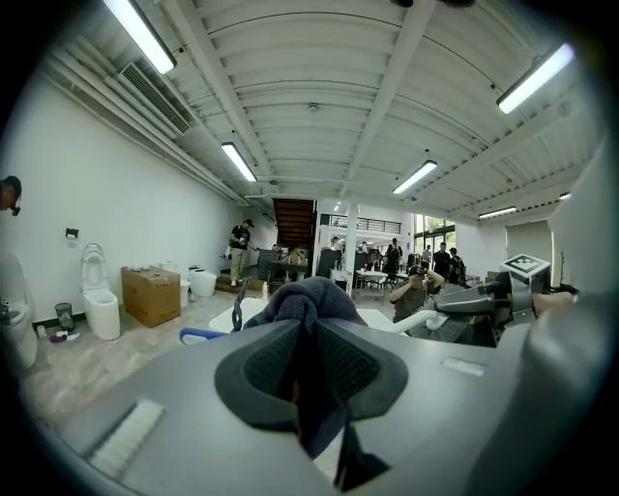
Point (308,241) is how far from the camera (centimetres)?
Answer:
roughly 521.0 cm
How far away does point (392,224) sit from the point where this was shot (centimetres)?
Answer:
roughly 447.8 cm
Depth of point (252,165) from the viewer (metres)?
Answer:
roughly 2.689 m
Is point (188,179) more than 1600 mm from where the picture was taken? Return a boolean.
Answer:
true
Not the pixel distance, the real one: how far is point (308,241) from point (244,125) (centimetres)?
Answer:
roughly 404.5 cm
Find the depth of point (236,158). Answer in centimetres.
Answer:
roughly 194.8 cm
